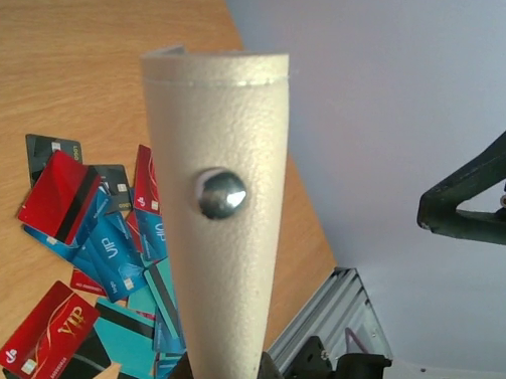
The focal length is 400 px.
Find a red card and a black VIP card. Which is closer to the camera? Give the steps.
Red card: at (39, 351), depth ≈ 34.2 cm
Black VIP card: at (113, 173), depth ≈ 43.4 cm
Depths: 34.2 < 43.4
Closer to the camera: red card
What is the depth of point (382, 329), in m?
0.812
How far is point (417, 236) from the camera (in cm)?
69.3
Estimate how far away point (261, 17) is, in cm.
68.9
